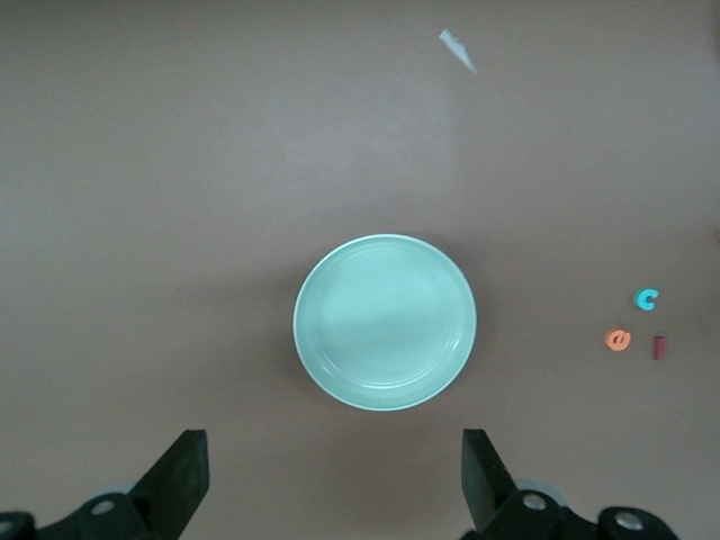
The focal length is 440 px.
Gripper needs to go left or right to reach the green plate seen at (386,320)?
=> I'm going with right.
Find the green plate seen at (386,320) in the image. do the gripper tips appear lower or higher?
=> The gripper tips are lower in the image.
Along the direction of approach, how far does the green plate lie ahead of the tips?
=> 0.33 m or so.
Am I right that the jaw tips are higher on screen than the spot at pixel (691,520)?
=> Yes.
